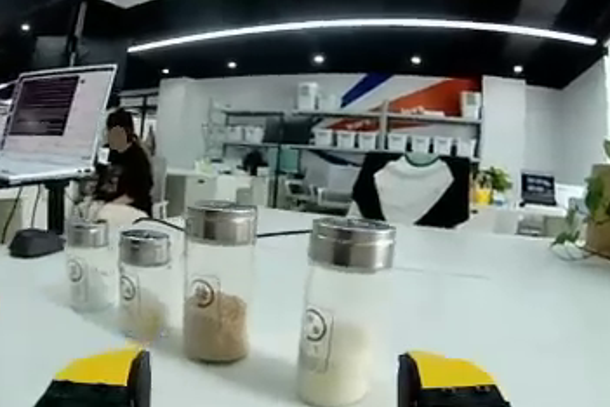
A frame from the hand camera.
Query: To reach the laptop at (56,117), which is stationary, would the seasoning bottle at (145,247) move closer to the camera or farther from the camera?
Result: farther
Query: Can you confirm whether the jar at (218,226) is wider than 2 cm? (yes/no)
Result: Yes
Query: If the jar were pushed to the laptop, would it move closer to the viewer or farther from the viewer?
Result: farther
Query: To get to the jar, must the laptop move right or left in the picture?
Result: right
